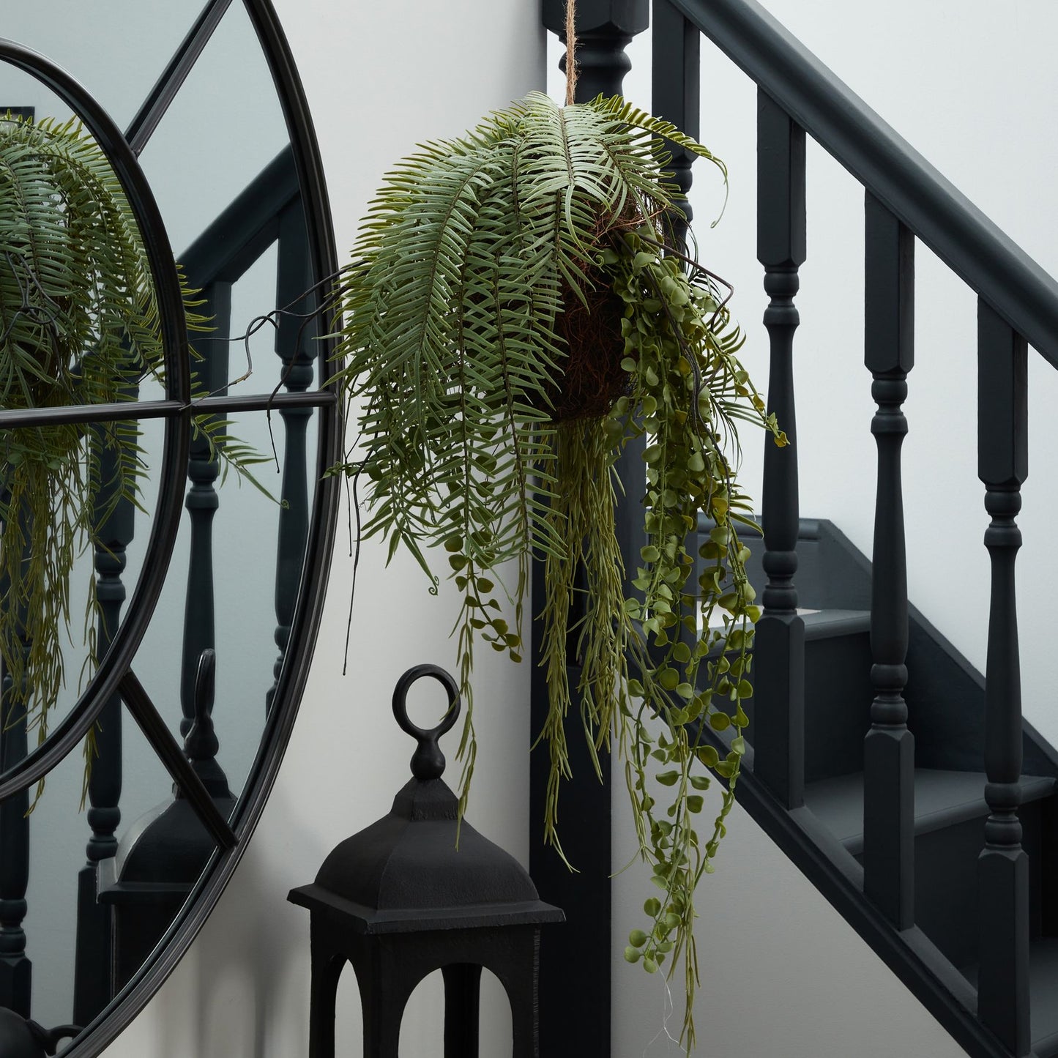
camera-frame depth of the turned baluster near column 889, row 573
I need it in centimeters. 209.4 centimeters
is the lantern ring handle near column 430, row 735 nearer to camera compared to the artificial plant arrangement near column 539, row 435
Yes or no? No
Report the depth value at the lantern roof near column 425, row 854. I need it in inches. 70.4 inches
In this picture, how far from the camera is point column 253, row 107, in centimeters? 184.6 centimeters
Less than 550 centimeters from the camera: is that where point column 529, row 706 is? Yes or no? Yes
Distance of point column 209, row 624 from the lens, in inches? 71.7 inches
